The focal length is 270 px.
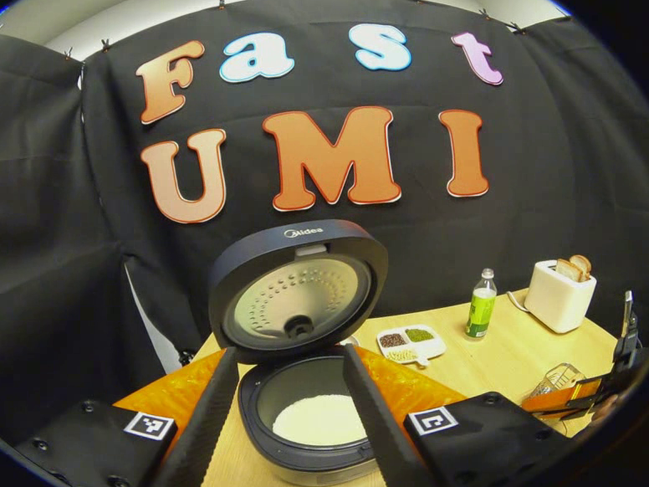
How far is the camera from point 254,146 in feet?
2.300

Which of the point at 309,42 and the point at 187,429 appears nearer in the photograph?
the point at 187,429

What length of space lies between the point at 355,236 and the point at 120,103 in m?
1.059

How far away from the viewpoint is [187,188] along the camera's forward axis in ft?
2.469

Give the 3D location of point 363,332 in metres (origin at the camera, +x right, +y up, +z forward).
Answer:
(0.120, -0.290, 0.731)

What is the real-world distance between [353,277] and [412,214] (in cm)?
47.0

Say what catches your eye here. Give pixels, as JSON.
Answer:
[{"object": "rice cooker", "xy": [308, 451]}, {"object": "wooden table", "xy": [498, 359]}]

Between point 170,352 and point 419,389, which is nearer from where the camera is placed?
point 419,389

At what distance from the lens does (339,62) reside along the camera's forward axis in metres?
0.631

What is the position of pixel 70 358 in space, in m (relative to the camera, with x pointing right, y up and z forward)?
(-0.745, -0.422, 0.461)

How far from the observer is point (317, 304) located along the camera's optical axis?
366 mm

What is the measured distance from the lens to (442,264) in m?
0.757

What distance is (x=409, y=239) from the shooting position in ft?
2.480

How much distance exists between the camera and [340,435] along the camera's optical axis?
319mm

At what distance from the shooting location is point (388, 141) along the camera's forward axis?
69.6 cm

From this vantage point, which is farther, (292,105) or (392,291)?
(392,291)

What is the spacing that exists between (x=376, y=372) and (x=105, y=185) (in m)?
1.094

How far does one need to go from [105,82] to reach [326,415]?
1398 mm
